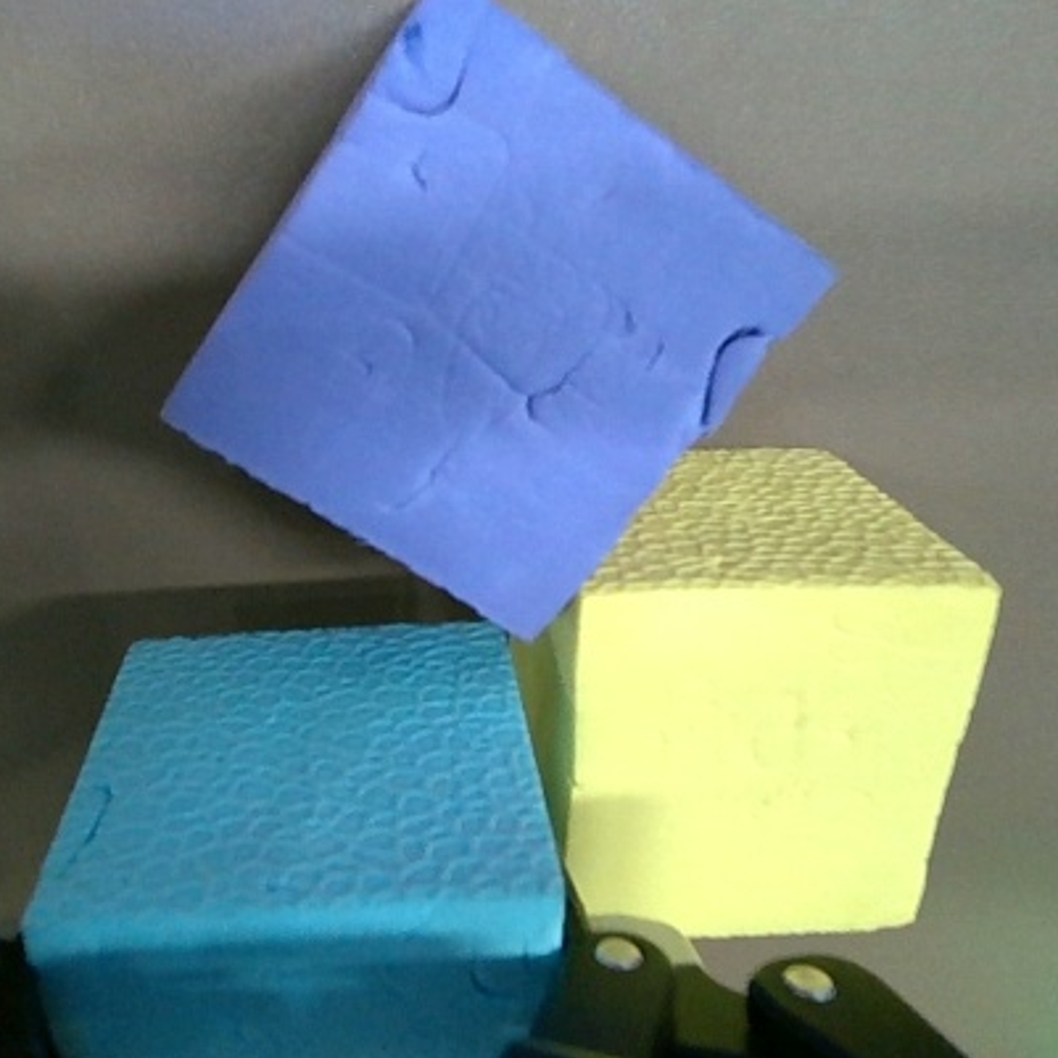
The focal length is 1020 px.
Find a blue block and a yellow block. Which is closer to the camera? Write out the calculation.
Blue block: pixel (299, 901), depth ~ 10.8 cm
Yellow block: pixel (750, 692), depth ~ 14.4 cm
Compare the depths: 10.8 < 14.4
Answer: blue block
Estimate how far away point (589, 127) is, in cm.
11.4
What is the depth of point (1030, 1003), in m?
0.247
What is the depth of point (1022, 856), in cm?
23.0
